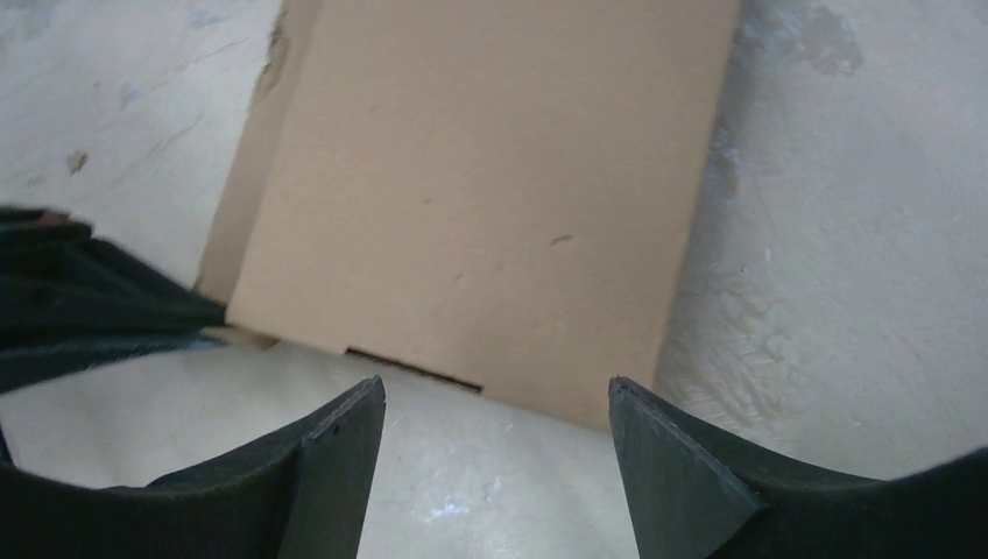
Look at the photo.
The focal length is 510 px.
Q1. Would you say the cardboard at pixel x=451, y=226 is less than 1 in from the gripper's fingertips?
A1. No.

